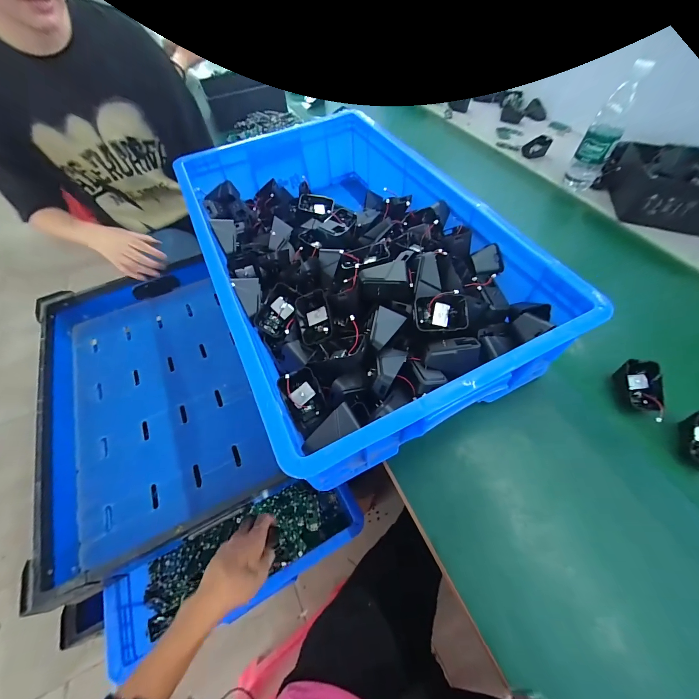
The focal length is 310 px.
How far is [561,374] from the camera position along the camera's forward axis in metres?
0.497

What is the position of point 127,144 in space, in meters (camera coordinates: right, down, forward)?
(-0.534, -0.493, 0.743)

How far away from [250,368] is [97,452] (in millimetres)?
479

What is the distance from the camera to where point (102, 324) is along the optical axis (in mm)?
759

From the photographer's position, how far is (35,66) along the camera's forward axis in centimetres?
63.0

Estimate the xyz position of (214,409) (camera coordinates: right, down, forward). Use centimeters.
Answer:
(-27.6, 12.2, 63.2)

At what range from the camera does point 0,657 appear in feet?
2.733

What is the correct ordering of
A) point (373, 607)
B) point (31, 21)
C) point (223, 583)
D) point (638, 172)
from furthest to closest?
1. point (638, 172)
2. point (31, 21)
3. point (373, 607)
4. point (223, 583)

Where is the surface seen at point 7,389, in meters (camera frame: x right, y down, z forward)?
(-1.448, 0.171, 1.308)

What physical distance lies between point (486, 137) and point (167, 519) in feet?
4.041

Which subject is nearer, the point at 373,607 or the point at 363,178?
the point at 373,607

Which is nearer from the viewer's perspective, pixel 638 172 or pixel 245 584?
pixel 245 584

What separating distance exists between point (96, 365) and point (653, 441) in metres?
1.017

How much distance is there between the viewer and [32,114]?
66.7 centimetres

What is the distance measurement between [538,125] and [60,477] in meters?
1.544

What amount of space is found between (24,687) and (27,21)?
150.0cm

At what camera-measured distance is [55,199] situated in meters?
0.771

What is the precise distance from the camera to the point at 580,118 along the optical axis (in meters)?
0.898

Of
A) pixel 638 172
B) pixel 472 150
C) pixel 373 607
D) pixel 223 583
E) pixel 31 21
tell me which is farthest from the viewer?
pixel 472 150

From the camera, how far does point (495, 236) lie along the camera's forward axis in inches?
17.39

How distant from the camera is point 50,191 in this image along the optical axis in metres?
0.757

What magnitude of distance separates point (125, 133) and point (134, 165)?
0.232 feet

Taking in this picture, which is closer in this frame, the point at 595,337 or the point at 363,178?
the point at 595,337
